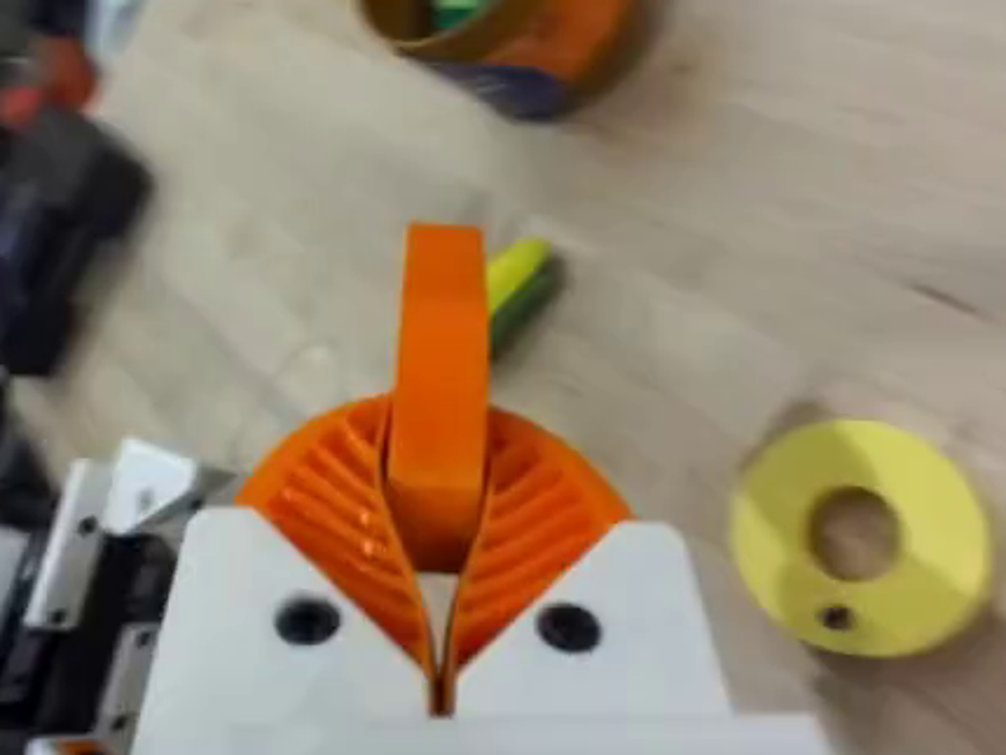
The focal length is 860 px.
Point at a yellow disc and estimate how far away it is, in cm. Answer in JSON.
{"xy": [883, 618], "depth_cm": 31.2}
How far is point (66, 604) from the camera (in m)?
0.364
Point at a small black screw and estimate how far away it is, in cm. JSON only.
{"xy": [305, 618], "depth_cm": 14.7}
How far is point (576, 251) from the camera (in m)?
0.471
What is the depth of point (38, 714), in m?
0.361
